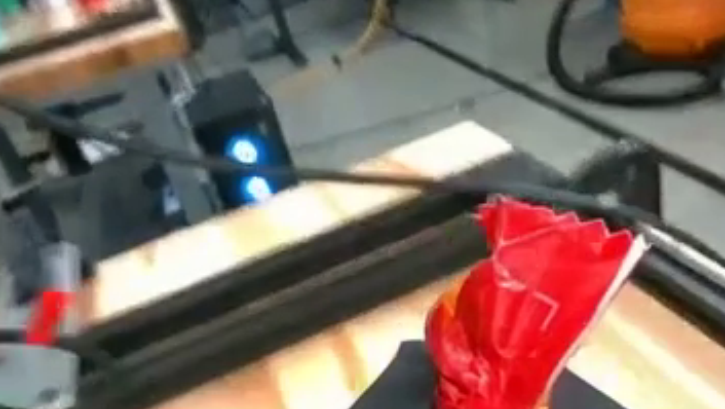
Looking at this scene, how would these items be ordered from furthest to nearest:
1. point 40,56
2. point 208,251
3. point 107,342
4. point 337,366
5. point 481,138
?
1. point 40,56
2. point 481,138
3. point 208,251
4. point 107,342
5. point 337,366

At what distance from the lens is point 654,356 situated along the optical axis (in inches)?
11.27

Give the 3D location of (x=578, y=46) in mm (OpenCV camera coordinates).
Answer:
(974, -709, 2995)

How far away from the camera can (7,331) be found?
13.74 inches

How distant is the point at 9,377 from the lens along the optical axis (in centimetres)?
33.8

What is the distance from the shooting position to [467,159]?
0.491 m

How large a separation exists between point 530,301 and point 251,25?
447.0 centimetres

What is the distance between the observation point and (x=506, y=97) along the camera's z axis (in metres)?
2.783

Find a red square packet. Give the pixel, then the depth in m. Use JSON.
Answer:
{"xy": [512, 354], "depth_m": 0.079}

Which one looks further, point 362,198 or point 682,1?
point 682,1

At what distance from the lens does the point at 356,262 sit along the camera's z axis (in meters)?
0.394

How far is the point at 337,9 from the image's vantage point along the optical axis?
14.250 ft

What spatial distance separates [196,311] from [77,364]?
0.066 metres

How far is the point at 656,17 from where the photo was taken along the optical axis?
249.6cm

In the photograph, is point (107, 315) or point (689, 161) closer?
point (107, 315)

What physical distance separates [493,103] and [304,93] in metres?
1.061

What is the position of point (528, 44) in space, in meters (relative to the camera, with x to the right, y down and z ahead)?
(0.809, -0.770, 3.238)

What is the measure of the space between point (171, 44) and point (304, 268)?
98.5 cm
